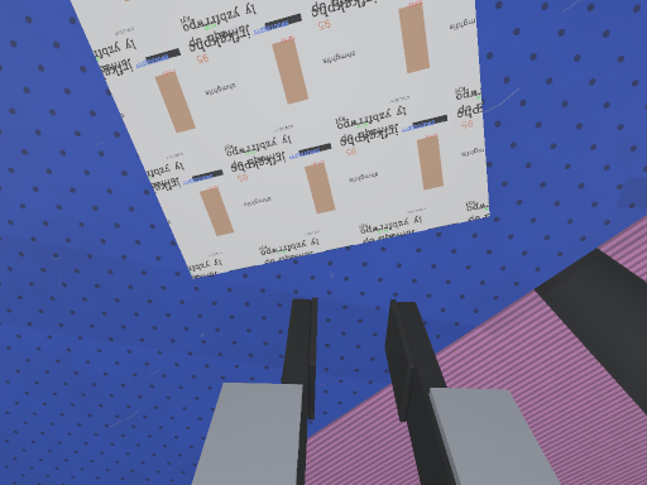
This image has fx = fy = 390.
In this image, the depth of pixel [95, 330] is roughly 30.1 cm.
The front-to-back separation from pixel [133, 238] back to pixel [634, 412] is 107.2 cm.
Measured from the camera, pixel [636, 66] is 21.7 cm away.
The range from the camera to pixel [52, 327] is 30.1 cm.
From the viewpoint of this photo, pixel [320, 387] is 32.1 cm away.
